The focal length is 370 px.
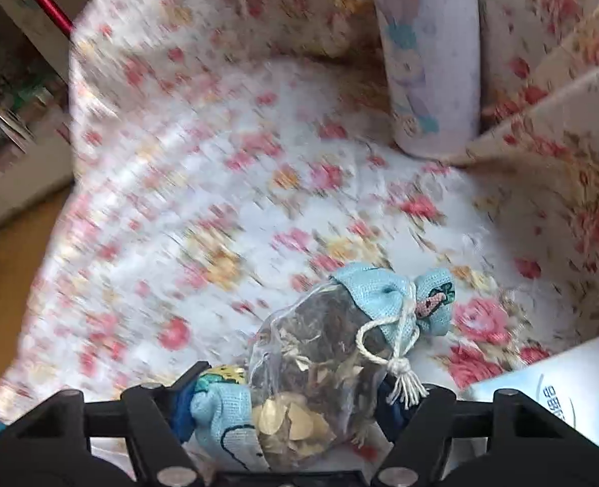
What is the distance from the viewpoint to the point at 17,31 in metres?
1.288

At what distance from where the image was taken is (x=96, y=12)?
0.469 m

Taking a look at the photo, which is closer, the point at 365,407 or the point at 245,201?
the point at 365,407

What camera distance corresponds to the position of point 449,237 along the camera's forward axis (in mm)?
196

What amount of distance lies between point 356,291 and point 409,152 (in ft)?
0.525

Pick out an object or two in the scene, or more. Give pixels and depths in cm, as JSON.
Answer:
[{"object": "white box", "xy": [578, 399], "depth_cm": 10.1}]

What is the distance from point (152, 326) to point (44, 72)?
158.5cm

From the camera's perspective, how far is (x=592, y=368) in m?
0.106

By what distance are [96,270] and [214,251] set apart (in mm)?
134

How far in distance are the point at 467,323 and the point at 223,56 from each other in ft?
1.629

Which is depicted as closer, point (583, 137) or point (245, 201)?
point (583, 137)

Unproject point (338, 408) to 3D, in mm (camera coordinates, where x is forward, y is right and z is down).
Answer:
(109, 12, 51)

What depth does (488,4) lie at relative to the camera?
166 millimetres

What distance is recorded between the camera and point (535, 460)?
5.0 centimetres

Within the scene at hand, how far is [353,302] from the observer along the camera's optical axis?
0.114 metres

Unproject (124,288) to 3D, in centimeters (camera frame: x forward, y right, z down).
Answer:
(27.3, -13.8, 3.4)

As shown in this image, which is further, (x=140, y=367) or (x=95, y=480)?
(x=140, y=367)

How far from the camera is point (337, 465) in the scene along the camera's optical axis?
0.457ft
